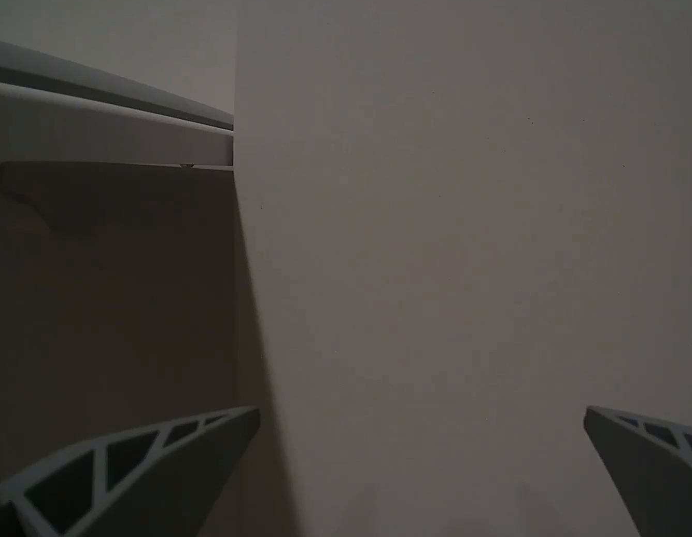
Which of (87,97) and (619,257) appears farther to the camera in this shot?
(619,257)

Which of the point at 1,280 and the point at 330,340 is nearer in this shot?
the point at 330,340

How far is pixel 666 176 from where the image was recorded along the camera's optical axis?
0.24 m

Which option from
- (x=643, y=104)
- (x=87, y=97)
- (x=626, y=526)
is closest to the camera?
(x=87, y=97)

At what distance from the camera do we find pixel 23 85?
12.9 centimetres

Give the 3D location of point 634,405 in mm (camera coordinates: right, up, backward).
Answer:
(161, -78, -260)

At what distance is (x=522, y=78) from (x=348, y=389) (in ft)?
0.61

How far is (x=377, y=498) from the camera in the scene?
0.934 feet

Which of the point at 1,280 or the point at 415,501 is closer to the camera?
the point at 415,501

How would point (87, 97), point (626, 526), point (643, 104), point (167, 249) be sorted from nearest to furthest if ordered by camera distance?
point (87, 97), point (643, 104), point (626, 526), point (167, 249)

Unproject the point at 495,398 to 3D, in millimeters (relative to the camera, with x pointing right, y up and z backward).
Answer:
(81, -72, -267)

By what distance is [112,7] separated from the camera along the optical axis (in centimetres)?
77.4

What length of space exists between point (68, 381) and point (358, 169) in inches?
14.21

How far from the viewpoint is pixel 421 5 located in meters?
0.23

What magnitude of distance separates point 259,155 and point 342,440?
15.9 cm

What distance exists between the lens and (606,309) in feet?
0.83

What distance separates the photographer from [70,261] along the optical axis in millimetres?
433

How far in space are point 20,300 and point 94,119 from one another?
1.224 feet

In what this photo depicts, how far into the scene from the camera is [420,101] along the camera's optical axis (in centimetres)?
24.4

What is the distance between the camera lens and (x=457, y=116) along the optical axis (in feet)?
0.80

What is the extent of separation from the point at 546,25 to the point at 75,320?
1.400ft

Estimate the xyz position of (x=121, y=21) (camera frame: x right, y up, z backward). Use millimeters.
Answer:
(-354, 381, -773)

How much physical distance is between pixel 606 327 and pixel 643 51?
14.5cm
